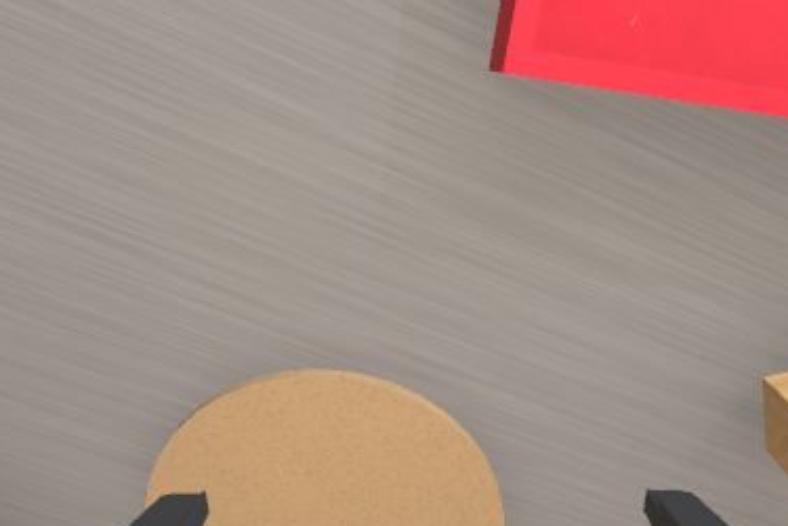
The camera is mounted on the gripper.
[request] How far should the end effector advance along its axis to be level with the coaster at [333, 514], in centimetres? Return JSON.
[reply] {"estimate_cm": 4.7}
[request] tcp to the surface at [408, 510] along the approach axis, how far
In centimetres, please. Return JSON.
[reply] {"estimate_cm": 4.7}
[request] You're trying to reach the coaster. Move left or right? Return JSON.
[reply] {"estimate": "left"}
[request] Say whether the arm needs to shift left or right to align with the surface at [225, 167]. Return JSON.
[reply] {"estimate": "left"}
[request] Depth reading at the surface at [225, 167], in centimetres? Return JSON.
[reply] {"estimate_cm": 14.4}
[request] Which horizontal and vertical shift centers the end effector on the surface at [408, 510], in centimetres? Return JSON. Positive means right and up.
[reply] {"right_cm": -0.4, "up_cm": -3.6}
